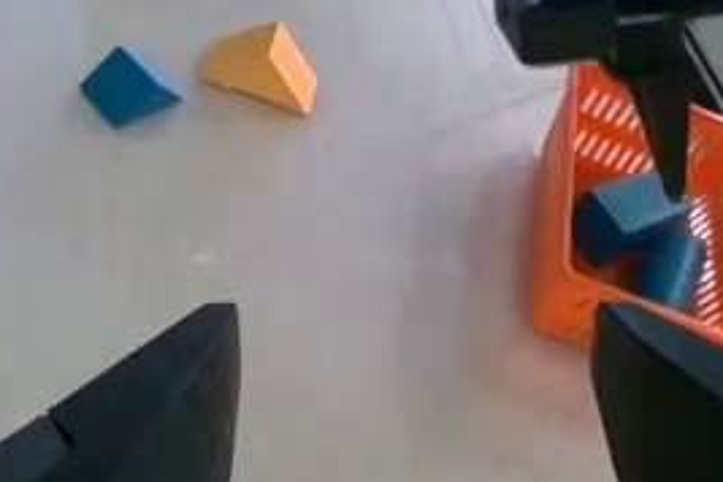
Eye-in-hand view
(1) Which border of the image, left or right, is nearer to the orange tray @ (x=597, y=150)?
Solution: right
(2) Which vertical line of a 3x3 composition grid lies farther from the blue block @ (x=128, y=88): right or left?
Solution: right
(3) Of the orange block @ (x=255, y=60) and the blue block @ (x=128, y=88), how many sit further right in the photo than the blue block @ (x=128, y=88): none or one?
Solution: one
